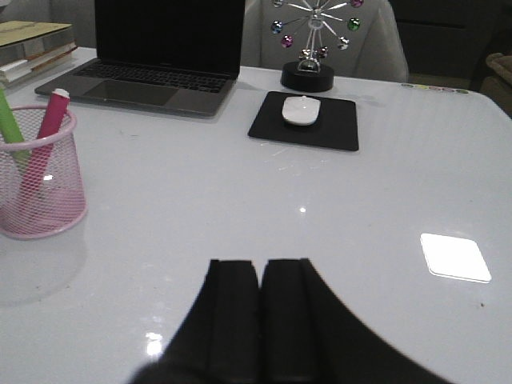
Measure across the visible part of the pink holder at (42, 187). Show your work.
Actual size ≈ 12.5 cm
Opposite edges: (43, 106), (43, 236)
Size in pixels = 236 - 106 = 130 px
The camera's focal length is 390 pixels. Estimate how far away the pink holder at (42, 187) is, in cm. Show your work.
Depth = focal length · actual size / size in pixels = 390 · 12.5 / 130 = 37.5 cm
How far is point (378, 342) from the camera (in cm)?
8.0
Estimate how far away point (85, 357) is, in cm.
27.3
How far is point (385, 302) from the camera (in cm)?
33.1
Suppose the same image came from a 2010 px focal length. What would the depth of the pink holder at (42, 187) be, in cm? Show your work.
Depth = focal length · actual size / size in pixels = 2010 · 12.5 / 130 = 193.3 cm
